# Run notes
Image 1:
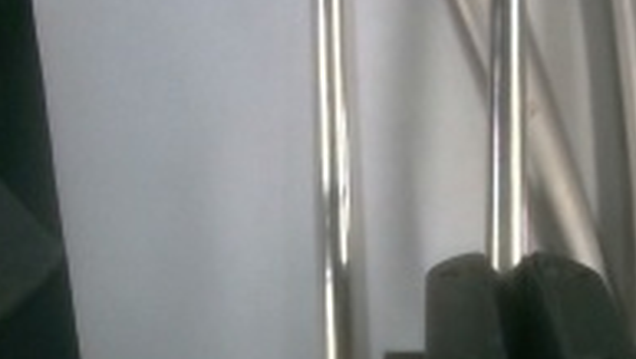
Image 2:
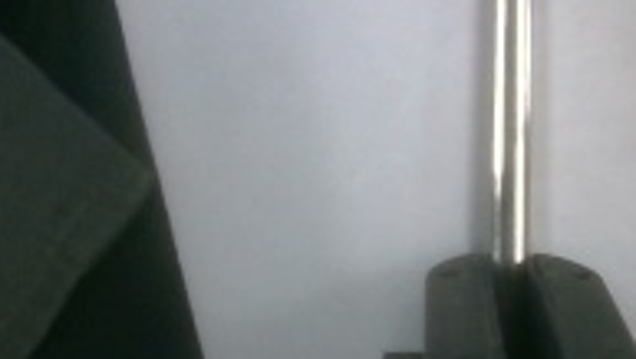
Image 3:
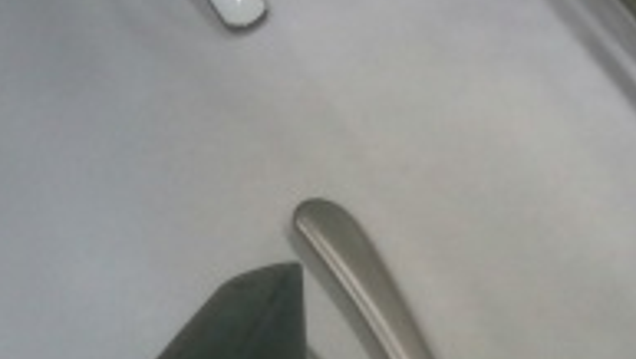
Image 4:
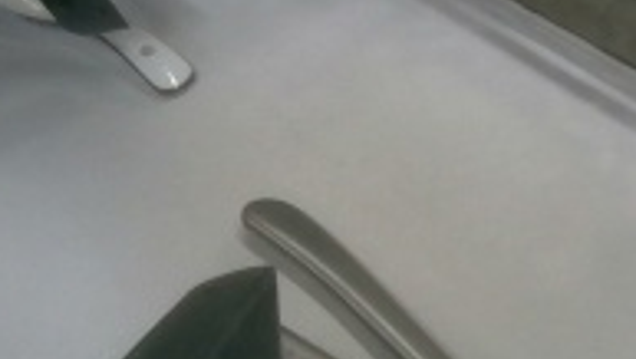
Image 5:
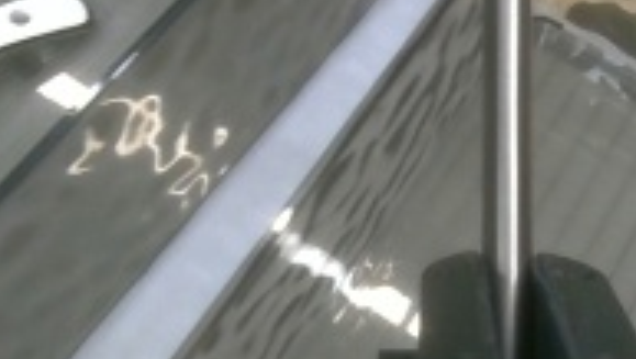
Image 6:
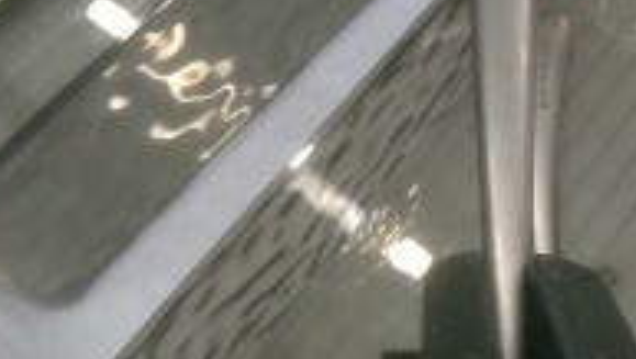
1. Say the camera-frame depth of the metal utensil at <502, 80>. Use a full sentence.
The camera is separated from the metal utensil at <502, 80> by 9.2 cm.
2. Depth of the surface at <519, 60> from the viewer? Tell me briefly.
The camera depth at the surface at <519, 60> is 9.2 cm.
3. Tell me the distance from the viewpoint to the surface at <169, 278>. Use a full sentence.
The estimated depth of the surface at <169, 278> from the camera is 23.9 cm.
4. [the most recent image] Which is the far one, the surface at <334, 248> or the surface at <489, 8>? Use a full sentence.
Comparing the surface at <334, 248> with the surface at <489, 8>, the object at greater depth is the surface at <334, 248>.
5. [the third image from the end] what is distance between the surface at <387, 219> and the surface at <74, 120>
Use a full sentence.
In the real scene, the surface at <387, 219> and the surface at <74, 120> are separated by 13.5 cm, point to point.
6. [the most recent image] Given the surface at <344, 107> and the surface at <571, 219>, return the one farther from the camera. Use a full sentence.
Comparing the surface at <571, 219> and the surface at <344, 107>, the more distant object is the surface at <571, 219>.
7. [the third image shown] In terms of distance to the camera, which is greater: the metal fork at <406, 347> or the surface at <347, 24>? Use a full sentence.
From the camera's viewpoint, the farther of the metal fork at <406, 347> and the surface at <347, 24> is the surface at <347, 24>.
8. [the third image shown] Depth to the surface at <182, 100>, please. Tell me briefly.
The surface at <182, 100> is at a depth of 25.1 cm.
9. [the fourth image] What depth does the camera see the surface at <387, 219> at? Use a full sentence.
Seen from the camera, the surface at <387, 219> lies at a depth of 23.1 cm.
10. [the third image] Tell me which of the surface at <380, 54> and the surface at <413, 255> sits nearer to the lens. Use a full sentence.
Between the surface at <380, 54> and the surface at <413, 255>, the one closer to the camera is the surface at <413, 255>.
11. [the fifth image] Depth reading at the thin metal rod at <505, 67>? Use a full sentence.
The camera depth at the thin metal rod at <505, 67> is 9.1 cm.
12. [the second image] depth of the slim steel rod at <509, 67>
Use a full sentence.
The camera's distance to the slim steel rod at <509, 67> comes out to 10.6 cm.
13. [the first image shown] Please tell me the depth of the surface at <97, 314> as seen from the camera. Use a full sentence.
The distance from the camera to the surface at <97, 314> is 14.2 cm.
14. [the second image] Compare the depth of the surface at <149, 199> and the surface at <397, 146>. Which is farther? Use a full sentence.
Between the surface at <397, 146> and the surface at <149, 199>, the one that lies farther from the camera is the surface at <149, 199>.
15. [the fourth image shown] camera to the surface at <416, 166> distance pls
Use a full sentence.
Along the camera's viewing axis, the surface at <416, 166> is 24.4 cm out.
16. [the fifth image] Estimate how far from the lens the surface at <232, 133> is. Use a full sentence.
Relative to the camera, the surface at <232, 133> sits at a depth of 22.2 cm.
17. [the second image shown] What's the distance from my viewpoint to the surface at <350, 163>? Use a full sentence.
The image puts the surface at <350, 163> at a depth of 10.9 cm.
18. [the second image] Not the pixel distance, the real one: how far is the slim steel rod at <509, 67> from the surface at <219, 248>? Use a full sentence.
The actual distance between the slim steel rod at <509, 67> and the surface at <219, 248> is close to 5.1 cm.
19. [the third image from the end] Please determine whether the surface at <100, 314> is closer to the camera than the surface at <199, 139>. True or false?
True.
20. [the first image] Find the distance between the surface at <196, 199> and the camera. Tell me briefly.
The surface at <196, 199> sits 14.4 cm from the camera.
